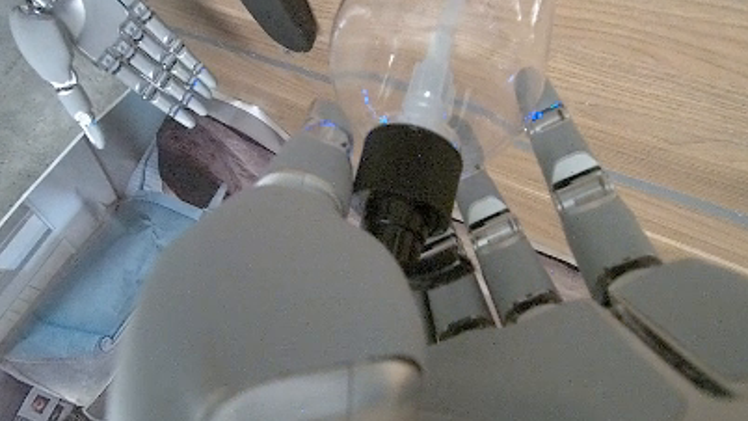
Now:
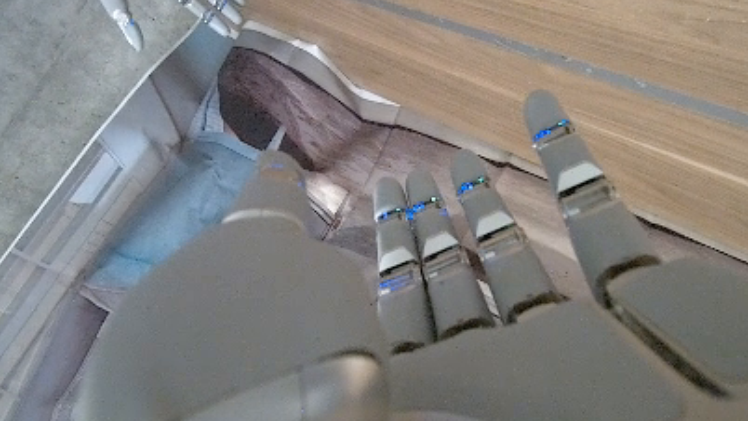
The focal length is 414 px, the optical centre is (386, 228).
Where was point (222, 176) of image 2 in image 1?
[160, 236]
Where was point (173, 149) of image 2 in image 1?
[109, 209]
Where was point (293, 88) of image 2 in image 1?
[233, 147]
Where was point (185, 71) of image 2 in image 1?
[123, 130]
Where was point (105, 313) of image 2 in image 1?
[28, 388]
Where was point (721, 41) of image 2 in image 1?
[600, 120]
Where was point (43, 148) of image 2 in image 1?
out of view
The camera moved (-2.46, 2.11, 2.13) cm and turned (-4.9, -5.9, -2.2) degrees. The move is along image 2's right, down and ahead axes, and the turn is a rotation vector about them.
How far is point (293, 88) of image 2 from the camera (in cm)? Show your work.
In image 1: (233, 147)
Lens distortion: small, but non-square pixels can throw off triangulation
Depth ≈ 75.9 cm
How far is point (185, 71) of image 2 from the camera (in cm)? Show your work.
In image 1: (123, 130)
Lens distortion: small, but non-square pixels can throw off triangulation
Depth ≈ 88.5 cm
